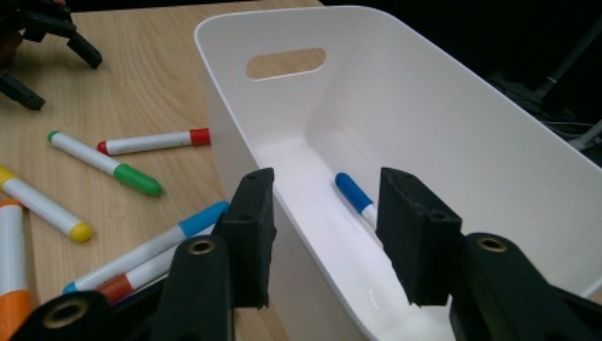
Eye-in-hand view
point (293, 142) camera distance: 354 mm
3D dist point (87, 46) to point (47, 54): 74 mm
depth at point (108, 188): 289 mm
